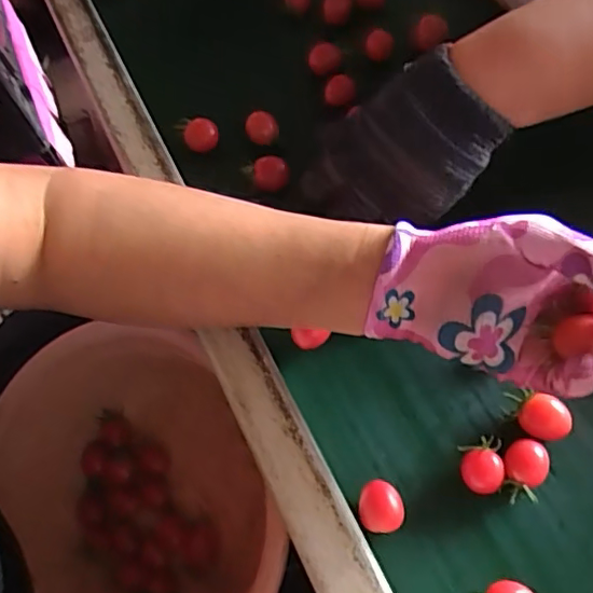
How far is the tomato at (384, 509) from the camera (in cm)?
36.4
